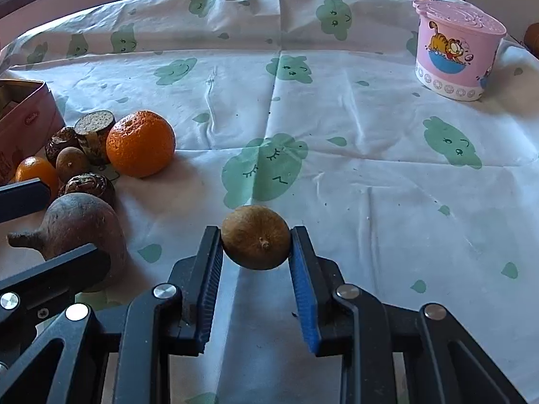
Prompt: i wonder if the small brown fruit is wider than 1.6 centimetres
(yes/no)
Response: yes

Prompt: What's the 3D distance the small brown fruit at x=256, y=236 to the white tablecloth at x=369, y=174?
Response: About 10 centimetres apart.

Prompt: Estimate depth: the small brown fruit.
Response: That's 11 centimetres.

